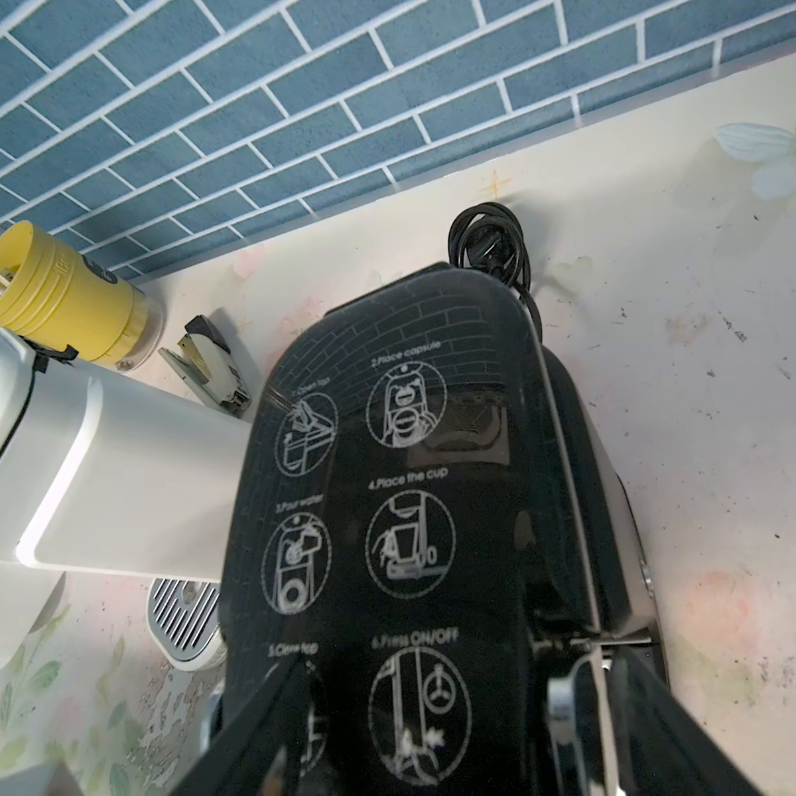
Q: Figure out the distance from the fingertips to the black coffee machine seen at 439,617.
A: Estimated at 1.5cm.
